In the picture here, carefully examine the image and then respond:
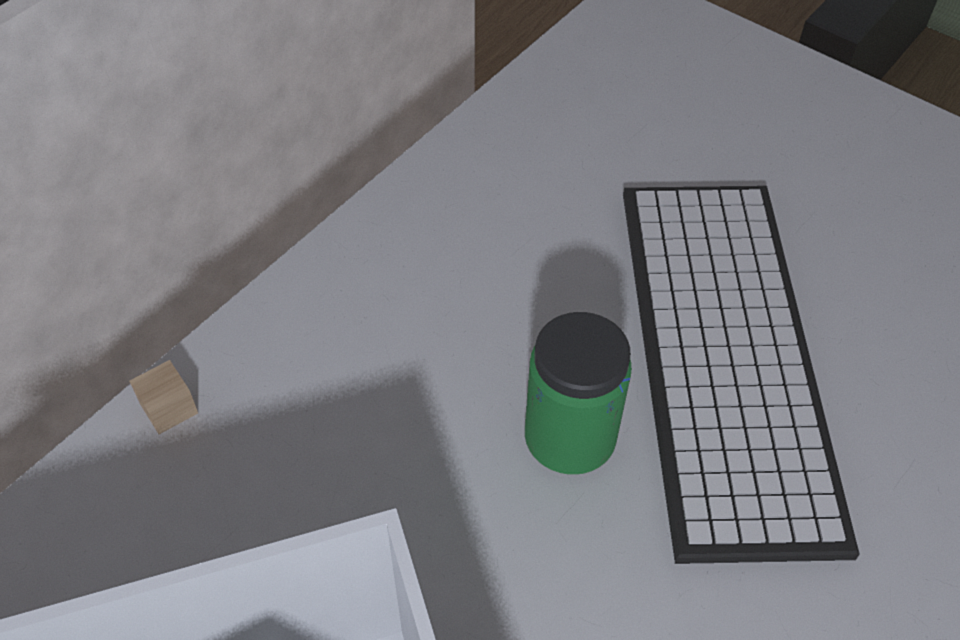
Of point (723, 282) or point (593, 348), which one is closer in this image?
point (593, 348)

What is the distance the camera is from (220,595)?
609 millimetres

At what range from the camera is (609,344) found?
739 millimetres

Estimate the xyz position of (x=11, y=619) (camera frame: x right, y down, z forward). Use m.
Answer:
(-0.247, 0.158, 0.569)

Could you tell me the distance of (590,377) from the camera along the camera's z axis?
2.370 ft

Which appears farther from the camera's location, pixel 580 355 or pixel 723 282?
pixel 723 282

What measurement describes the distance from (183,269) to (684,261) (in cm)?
58.4

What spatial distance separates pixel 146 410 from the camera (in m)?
0.81

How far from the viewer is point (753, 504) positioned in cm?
78.1

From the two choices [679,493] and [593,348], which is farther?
[679,493]

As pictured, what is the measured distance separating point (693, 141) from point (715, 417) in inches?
12.53

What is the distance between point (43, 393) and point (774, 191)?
76.4 centimetres

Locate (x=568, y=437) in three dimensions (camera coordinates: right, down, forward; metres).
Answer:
(0.063, 0.083, 0.765)

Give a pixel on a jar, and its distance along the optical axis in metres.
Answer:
[576,392], 0.722 metres

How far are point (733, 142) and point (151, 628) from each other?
68.7cm

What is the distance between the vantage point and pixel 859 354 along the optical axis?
88.1cm

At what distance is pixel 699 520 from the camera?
77.7 cm

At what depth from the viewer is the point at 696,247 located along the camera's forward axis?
3.039ft

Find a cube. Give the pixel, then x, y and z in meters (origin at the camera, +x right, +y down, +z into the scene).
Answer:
(164,397), at (-0.237, 0.058, 0.812)
